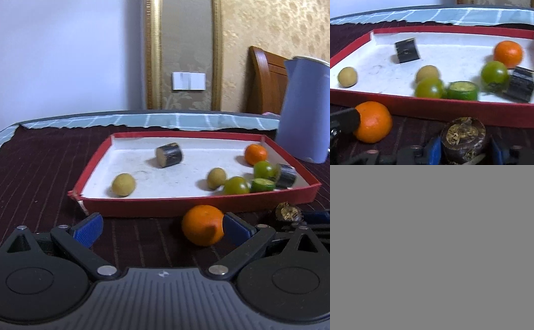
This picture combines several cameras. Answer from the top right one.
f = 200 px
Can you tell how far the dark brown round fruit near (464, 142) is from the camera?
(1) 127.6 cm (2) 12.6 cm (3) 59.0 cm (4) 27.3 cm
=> 2
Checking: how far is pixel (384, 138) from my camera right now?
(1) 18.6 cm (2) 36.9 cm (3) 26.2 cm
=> 1
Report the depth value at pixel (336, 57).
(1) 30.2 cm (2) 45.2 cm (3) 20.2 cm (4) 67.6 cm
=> 1
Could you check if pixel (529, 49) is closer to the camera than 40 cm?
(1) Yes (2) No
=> 1
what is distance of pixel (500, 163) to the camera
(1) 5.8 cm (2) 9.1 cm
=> 2
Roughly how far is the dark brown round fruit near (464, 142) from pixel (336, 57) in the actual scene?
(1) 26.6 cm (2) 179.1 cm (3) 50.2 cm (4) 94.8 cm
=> 1
